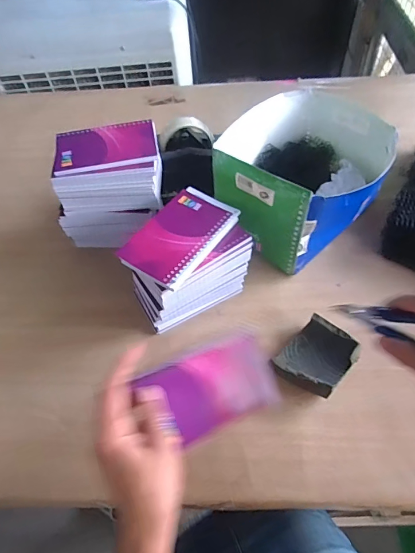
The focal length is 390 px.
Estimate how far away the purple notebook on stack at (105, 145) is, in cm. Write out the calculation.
Edges: (54, 156), (157, 139)
Real size ≈ 13.6 cm
Apparent size = √((157 - 54)² + (156 - 139)²) = 104 px
Depth = focal length × real size / apparent size = 390 × 13.6 / 104 = 51.0 cm
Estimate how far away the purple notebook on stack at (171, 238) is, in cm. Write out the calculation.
Edges: (140, 276), (216, 200)
Real size ≈ 12.8 cm
Apparent size = √((216 - 140)² + (276 - 200)²) = 107 px
Depth = focal length × real size / apparent size = 390 × 12.8 / 107 = 46.7 cm
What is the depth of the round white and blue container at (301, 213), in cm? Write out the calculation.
Edges: (257, 249), (393, 126)
Real size ≈ 27.2 cm
Apparent size = √((393 - 257)² + (249 - 126)²) = 183 px
Depth = focal length × real size / apparent size = 390 × 27.2 / 183 = 58.0 cm
